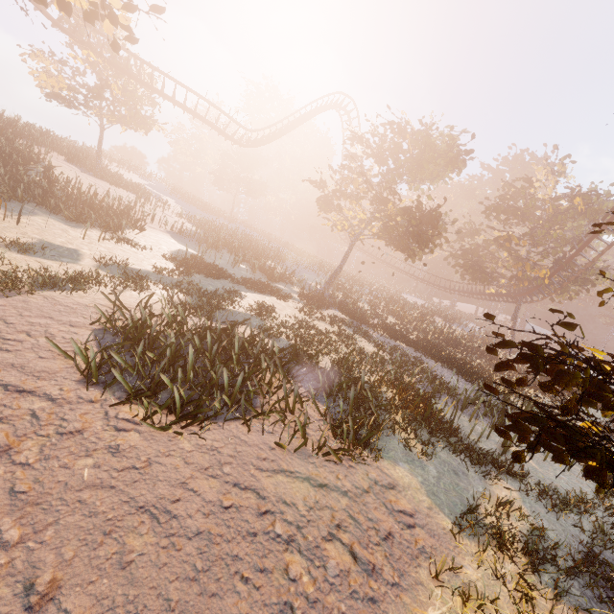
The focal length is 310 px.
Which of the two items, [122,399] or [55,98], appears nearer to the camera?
[122,399]

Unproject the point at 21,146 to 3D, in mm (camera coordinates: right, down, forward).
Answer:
(-19945, -11229, 21453)

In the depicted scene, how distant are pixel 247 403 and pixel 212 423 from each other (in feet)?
3.81

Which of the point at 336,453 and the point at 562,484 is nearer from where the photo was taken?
the point at 336,453

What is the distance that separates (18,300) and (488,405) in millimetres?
16461

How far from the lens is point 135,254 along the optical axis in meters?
15.2

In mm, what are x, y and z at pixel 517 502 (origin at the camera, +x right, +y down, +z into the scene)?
(4885, 4529, 7121)

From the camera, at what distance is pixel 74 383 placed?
5.40 meters

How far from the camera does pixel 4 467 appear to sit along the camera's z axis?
11.8ft

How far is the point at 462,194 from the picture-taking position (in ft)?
207

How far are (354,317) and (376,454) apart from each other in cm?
1514

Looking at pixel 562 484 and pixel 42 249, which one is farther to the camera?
pixel 42 249

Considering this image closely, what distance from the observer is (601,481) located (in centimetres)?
287

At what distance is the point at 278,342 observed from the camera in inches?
461

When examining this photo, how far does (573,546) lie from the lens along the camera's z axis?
20.6 ft

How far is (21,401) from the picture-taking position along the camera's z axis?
15.1 ft

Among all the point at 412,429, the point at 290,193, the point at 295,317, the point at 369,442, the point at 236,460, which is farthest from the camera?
the point at 290,193

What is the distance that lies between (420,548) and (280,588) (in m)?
2.67

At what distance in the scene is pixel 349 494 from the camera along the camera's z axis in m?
5.46

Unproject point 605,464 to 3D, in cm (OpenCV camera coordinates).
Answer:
(290, 153, 298)

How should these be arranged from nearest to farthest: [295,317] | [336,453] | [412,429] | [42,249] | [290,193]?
[336,453] < [412,429] < [42,249] < [295,317] < [290,193]

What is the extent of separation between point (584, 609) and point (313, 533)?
182 inches

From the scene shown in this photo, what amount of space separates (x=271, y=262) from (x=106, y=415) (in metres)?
22.9
